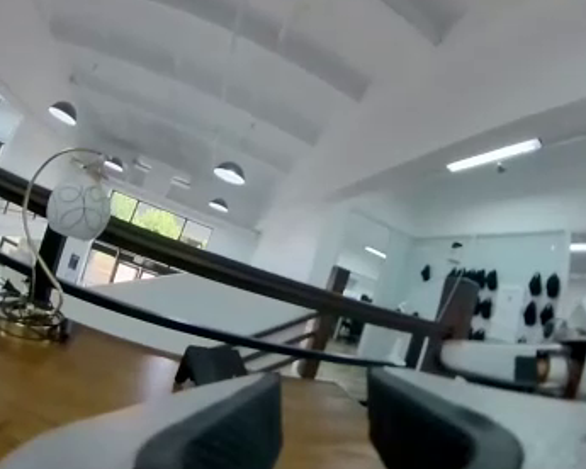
Depth to the phone at (213, 364), please. Measure in metres. Round it.
0.5m.
Could you estimate how far point (498, 218) is from the camera in metres? Round it.
3.0m.
Judging by depth only, is point (208, 214) nearer to the viewer than point (313, 33)?
No.
Is point (279, 22) at less than 1m from the camera?
No.
Next: point (535, 248) or point (469, 201), which is closer to the camera?
Point (535, 248).
Under 2m from the camera, point (357, 167)?
No.
